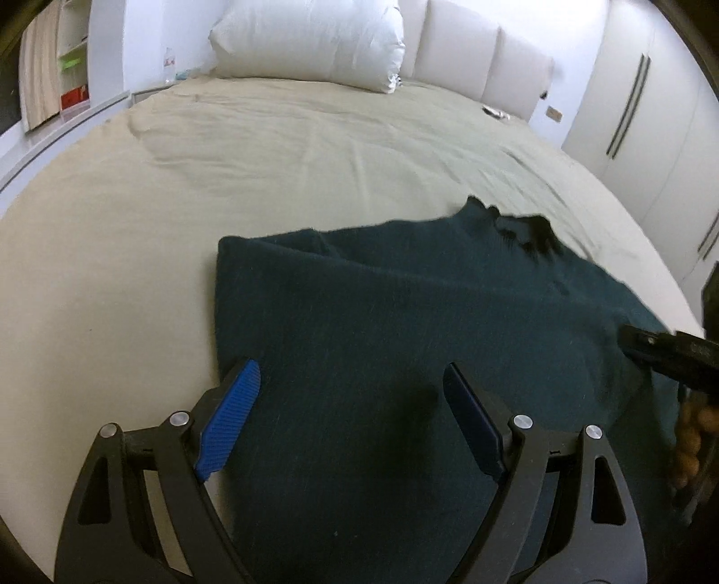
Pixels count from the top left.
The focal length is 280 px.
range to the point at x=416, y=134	43.1 centimetres
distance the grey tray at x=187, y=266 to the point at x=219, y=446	Grey tray not visible
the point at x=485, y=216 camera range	24.8 centimetres
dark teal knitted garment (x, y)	x=404, y=324
